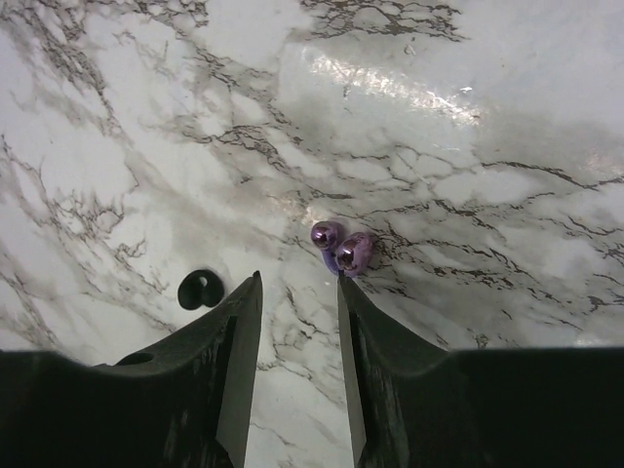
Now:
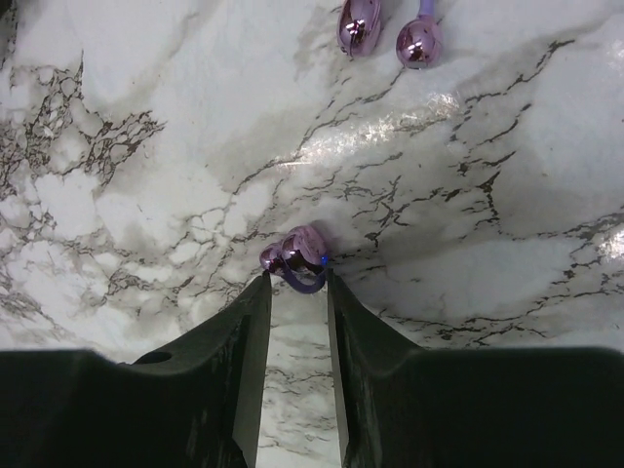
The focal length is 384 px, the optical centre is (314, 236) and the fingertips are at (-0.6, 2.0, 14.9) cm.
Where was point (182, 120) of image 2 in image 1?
[490, 48]
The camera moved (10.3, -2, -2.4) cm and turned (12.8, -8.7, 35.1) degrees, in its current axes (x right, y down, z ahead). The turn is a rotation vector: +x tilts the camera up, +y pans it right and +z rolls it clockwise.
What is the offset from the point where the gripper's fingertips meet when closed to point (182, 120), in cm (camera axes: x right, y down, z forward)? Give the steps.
Same point in image 1: (490, 48)
Lens distortion: small
Without the rotation = (490, 48) rotated by (-12.8, 8.7, -35.1) degrees = (426, 56)
Parallax in x = 426 - 182 = 244 px
Pixels from centre = 426 - 314 = 112 px
Depth = (focal length × move right - pixels from centre × move ahead) / parallax = (384 × 10.3 - 112 × (-2.4)) / 244 = (3955.2 - (-268.8)) / 244 = 4224 / 244 = 17.3 cm
Right of the camera = (x - centre x) × depth / focal length = (182 - 314) × 17.3 / 384 = -5.9 cm
Down from the camera = (y - centre y) × depth / focal length = (120 - 236) × 17.3 / 384 = -5.2 cm
Offset = (right, down, depth) - fingertips = (-5.9, -5.2, 17.3) - (-0.6, 2.0, 14.9) = (-5.3, -7.2, 2.4) cm
Between the fingers? no
